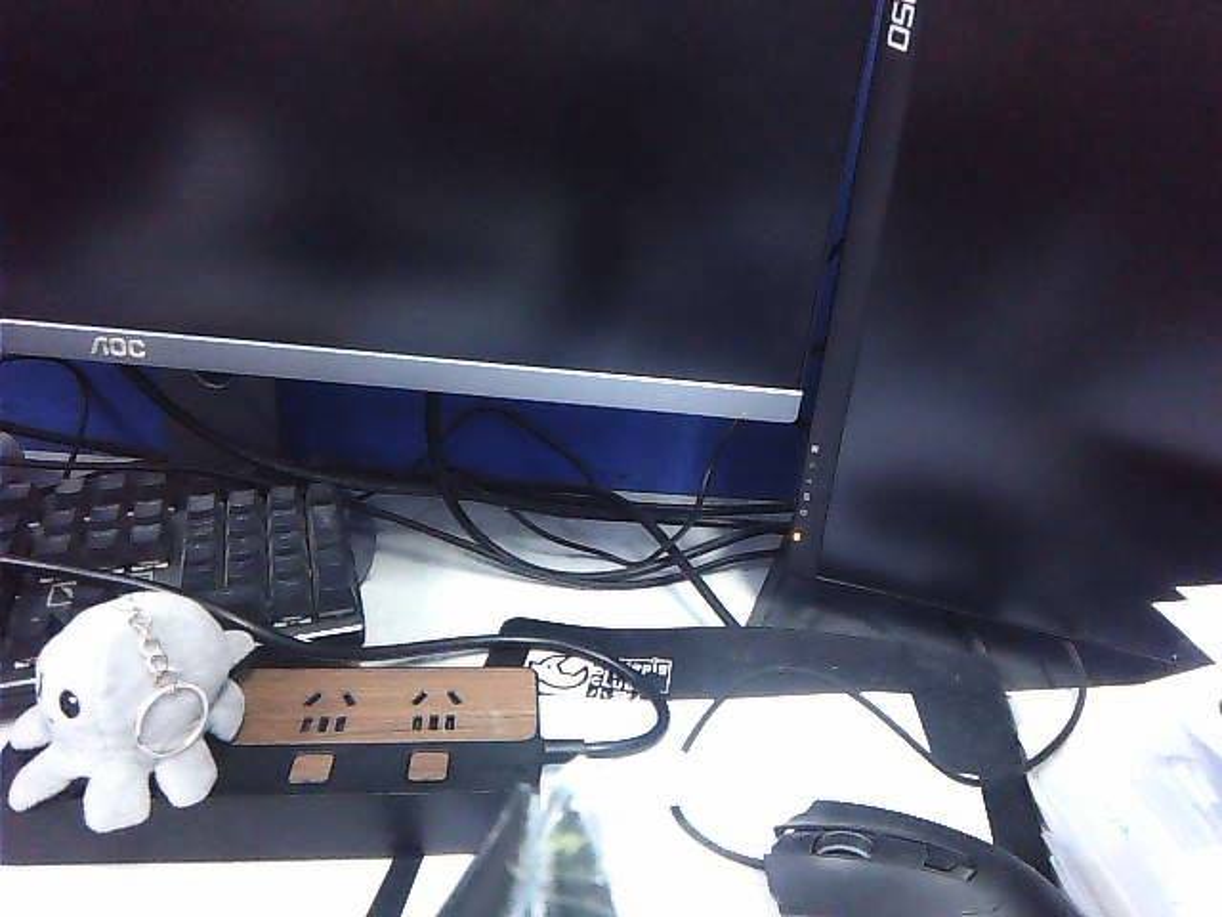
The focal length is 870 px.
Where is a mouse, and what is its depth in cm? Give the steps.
Location: (898, 862)
Edge pixels: (764, 858), (1020, 858)
Apparent size = 1020 - 764 = 256 px
Real size ≈ 9.0 cm
Depth = focal length × real size / apparent size = 870 × 9.0 / 256 = 30.6 cm
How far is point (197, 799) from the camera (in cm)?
29.9
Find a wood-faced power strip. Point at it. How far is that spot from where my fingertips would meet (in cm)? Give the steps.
Where the fingertips would meet: pixel (540, 794), depth ≈ 9.6 cm
Wood-faced power strip: pixel (392, 705), depth ≈ 35.3 cm
Ahead = object depth - fingertip depth = 35.3 - 9.6 = 25.7 cm
Right of the fingertips ≈ -8.4 cm
Down from the fingertips ≈ 6.4 cm
Distance = √(ahead² + right² + down²) = √(25.7² + (-8.4)² + 6.4²) = 27.8 cm
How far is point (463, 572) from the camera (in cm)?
50.1
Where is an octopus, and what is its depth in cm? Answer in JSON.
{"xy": [121, 734], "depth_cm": 28.5}
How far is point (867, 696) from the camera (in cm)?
41.8
